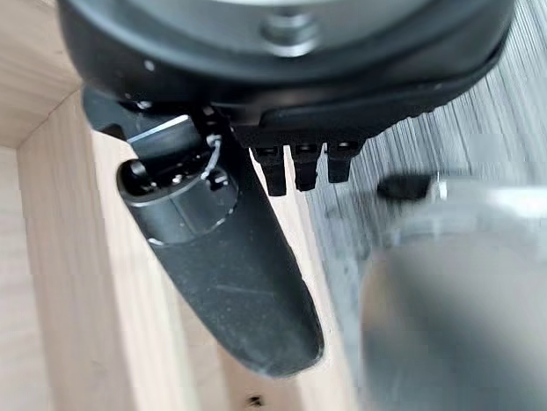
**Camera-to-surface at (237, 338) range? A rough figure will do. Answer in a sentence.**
The z-distance from the camera to the surface at (237, 338) is 0.09m.

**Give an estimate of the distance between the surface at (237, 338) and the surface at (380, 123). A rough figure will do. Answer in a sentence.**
A string stretched from the surface at (237, 338) to the surface at (380, 123) would measure 0.08m.

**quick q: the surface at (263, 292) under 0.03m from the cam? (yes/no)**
no

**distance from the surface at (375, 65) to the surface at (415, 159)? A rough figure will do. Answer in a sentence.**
The direct distance between the surface at (375, 65) and the surface at (415, 159) works out to 0.61m.

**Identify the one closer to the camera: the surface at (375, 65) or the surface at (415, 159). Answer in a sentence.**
For the surface at (375, 65) versus the surface at (415, 159), closer to the camera is the surface at (375, 65).

